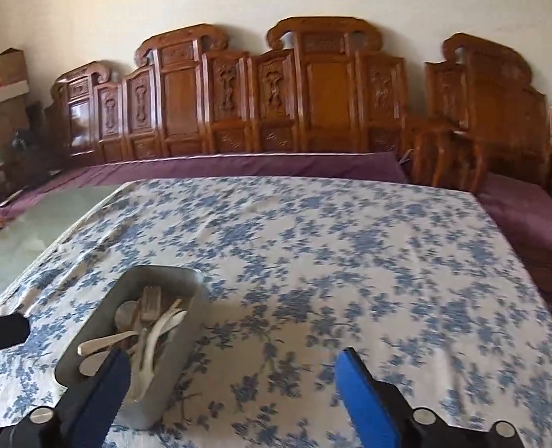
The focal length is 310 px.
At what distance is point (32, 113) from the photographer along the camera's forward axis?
1.595 metres

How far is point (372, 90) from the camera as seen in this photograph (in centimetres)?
126.3

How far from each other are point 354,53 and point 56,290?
55.17 inches

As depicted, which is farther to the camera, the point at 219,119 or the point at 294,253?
the point at 219,119

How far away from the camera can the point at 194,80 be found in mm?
1398

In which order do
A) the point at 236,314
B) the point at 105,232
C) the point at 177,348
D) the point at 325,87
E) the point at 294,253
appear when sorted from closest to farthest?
the point at 177,348
the point at 236,314
the point at 294,253
the point at 105,232
the point at 325,87

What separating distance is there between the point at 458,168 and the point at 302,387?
916mm

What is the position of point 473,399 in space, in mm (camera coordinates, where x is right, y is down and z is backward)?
(230, 179, -255)

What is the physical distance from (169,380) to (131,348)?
87 millimetres

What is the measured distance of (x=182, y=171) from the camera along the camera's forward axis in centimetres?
127.9

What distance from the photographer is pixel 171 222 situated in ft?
2.046

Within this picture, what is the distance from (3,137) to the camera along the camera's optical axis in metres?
1.357

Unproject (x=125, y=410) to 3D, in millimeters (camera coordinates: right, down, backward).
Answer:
(-133, 165, -218)

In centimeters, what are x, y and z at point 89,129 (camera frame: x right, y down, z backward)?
(-108.5, -61.7, -157.9)

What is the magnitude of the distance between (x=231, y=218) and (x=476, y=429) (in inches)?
21.59

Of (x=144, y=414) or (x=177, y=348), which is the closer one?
(x=144, y=414)

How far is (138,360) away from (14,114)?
82.72 inches

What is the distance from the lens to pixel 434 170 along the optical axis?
2.946ft

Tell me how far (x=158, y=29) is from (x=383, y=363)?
1.745 meters

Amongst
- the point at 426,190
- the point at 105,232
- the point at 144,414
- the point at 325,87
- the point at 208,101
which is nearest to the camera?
the point at 144,414

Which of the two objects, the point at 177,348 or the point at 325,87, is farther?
the point at 325,87

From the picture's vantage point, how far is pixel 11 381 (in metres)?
0.268

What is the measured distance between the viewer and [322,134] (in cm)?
136.6
